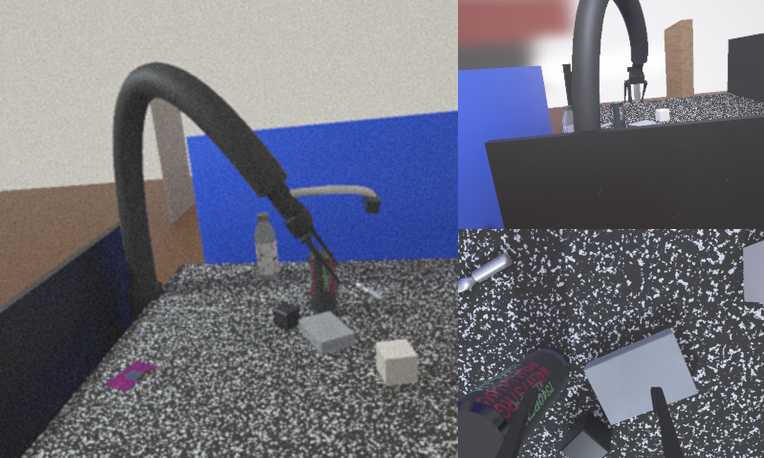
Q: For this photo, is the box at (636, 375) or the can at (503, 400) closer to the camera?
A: The can
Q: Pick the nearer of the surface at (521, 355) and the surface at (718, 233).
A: The surface at (718, 233)
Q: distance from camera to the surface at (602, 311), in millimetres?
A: Roughly 248 millimetres
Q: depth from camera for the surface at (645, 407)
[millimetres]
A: Roughly 240 millimetres
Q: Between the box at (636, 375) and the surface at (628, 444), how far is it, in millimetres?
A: Roughly 104 millimetres
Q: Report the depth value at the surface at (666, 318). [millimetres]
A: Roughly 244 millimetres
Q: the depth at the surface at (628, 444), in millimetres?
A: Roughly 282 millimetres
